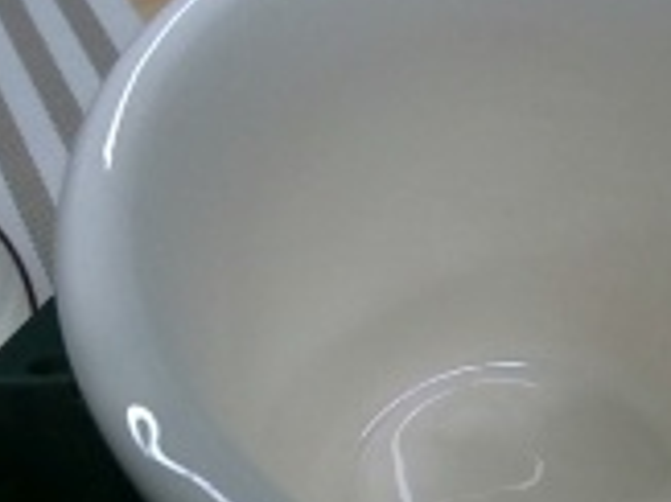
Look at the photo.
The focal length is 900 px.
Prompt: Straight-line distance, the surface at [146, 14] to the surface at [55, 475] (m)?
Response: around 0.329 metres

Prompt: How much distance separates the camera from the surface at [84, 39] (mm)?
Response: around 376 millimetres

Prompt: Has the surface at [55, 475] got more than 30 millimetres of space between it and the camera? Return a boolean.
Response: true

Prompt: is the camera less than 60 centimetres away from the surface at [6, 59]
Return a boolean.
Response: true

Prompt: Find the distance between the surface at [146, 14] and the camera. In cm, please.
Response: around 38.3 centimetres

